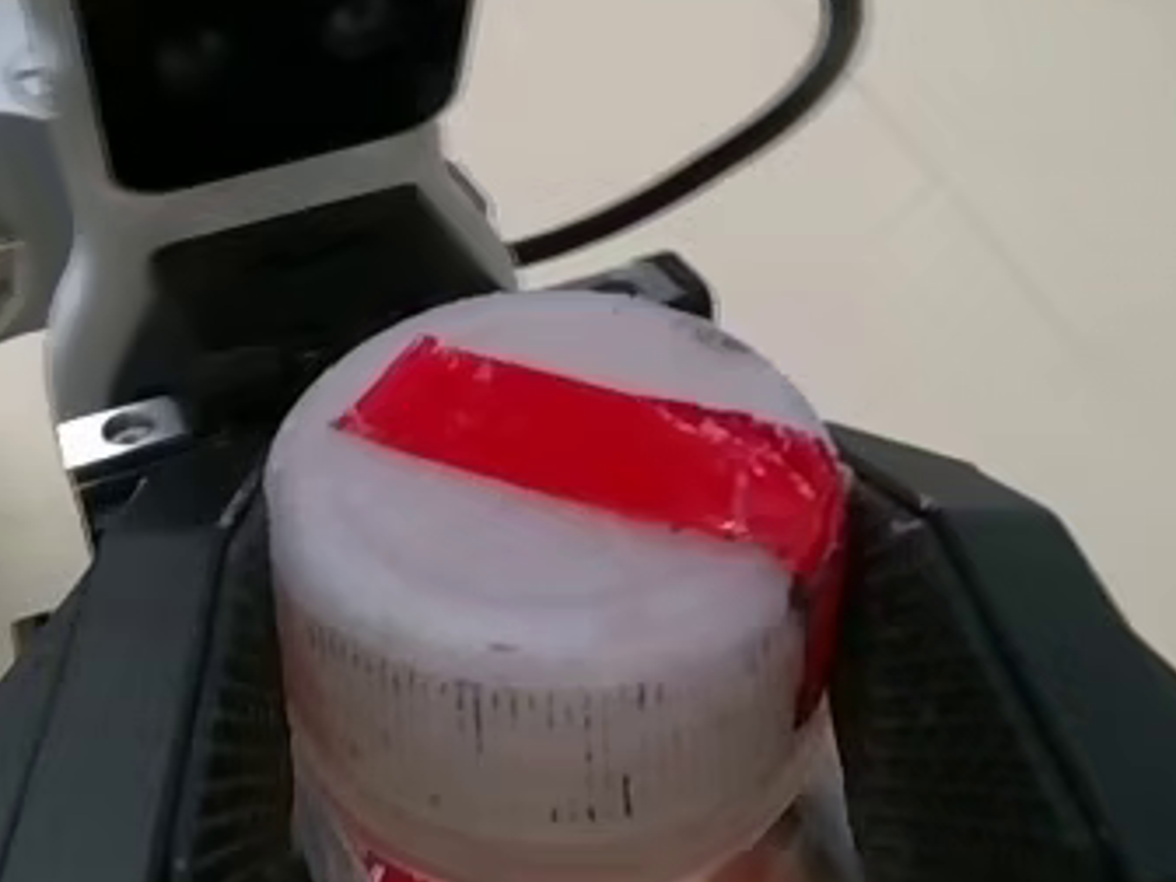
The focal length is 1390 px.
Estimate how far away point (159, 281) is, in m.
0.160
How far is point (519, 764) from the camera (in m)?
0.079
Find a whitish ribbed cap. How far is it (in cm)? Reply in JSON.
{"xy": [537, 687], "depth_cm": 7.6}
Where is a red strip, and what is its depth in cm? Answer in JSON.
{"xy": [677, 467], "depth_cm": 8.3}
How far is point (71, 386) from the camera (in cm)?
17.8
